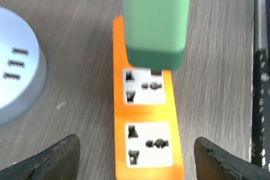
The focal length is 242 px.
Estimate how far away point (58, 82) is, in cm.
22.5
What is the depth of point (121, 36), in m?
0.215
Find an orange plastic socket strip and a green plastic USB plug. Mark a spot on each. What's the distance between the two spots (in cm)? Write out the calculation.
Orange plastic socket strip: pixel (148, 138), depth ≈ 17.8 cm
Green plastic USB plug: pixel (156, 21), depth ≈ 9.3 cm
Gap across the image ≈ 5.5 cm
Depth gap = 17.8 − 9.3 = 8.5 cm
Distance = √(gap across the image² + depth gap²) = √(5.5² + 8.5²) = 10.1 cm
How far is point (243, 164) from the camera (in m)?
0.096
